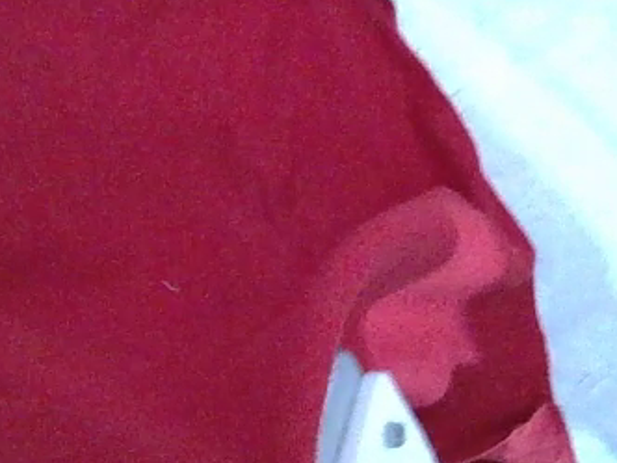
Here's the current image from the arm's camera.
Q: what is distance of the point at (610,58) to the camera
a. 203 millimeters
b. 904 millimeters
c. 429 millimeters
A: c
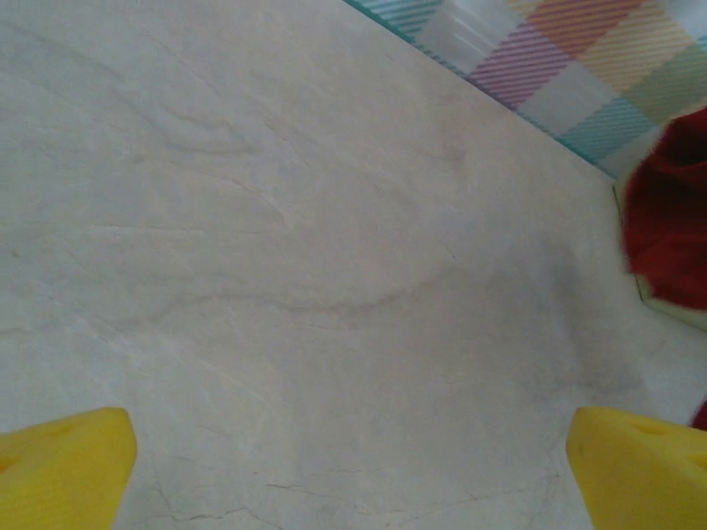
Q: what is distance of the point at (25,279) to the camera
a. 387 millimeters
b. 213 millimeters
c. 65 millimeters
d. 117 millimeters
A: b
